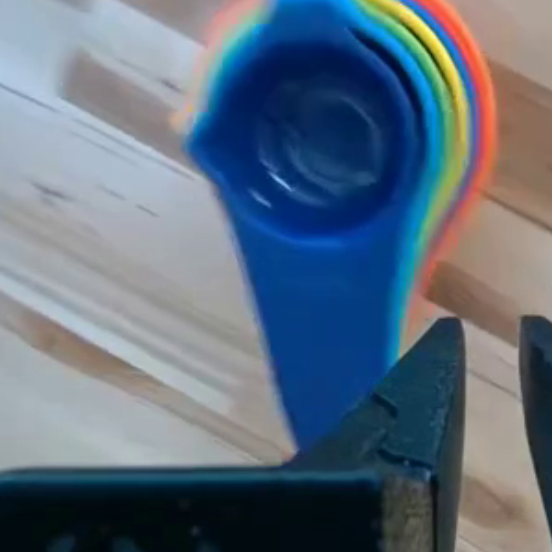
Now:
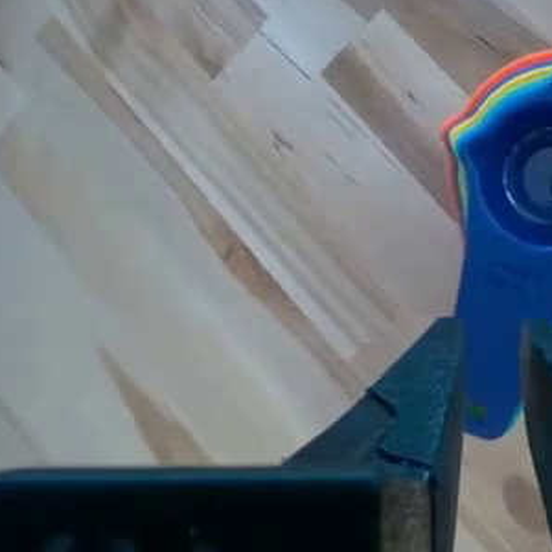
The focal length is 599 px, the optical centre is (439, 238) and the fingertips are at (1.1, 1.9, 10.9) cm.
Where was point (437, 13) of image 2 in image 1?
out of view
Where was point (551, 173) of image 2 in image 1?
[323, 134]
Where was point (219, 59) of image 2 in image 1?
out of view
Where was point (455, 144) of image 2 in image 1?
[182, 143]
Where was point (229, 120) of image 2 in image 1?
out of view
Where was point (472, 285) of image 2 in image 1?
[273, 304]
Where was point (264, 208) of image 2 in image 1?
[64, 277]
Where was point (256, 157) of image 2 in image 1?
[30, 221]
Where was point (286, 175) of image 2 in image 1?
[73, 231]
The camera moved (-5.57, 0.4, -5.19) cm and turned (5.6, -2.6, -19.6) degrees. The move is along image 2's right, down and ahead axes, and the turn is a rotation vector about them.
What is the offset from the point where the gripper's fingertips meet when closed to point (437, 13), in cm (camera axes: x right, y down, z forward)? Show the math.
In image 1: out of view, so can't triangulate
Depth ~ 28.1 cm
Right of the camera = (x - centre x) * depth / focal length = (437 - 439) * 28.1 / 599 = -0.1 cm
Down from the camera = (y - centre y) * depth / focal length = (13 - 238) * 28.1 / 599 = -10.6 cm
Offset = (right, down, depth) - fingertips = (-0.1, -10.6, 28.1) - (1.1, 1.9, 10.9) = (-1.2, -12.5, 17.2) cm
Is that point where the fingertips would close? no
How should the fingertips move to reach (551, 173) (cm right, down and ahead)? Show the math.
In image 1: (323, 134)
Lens distortion: small
Corrected for the turn = (323, 134) rotated by (-5.6, 2.6, 19.6) degrees = (383, 165)
Parallax in x = 383 - 551 = -168 px
Pixels from centre = 383 - 439 = -56 px
Depth = (focal length * move right - pixels from centre * move ahead) / parallax = (599 * (-5.57) - (-56) * (-5.19)) / (-168) = (-3336.43 - 290.64) / (-168) = -3627.07 / (-168) = 21.6 cm
Right of the camera = (x - centre x) * depth / focal length = (551 - 439) * 21.6 / 599 = 4.0 cm
Down from the camera = (y - centre y) * depth / focal length = (173 - 238) * 21.6 / 599 = -2.3 cm
Offset = (right, down, depth) - fingertips = (4.0, -2.3, 21.6) - (1.1, 1.9, 10.9) = (2.9, -4.2, 10.7) cm
Is that point where the fingertips would close? no
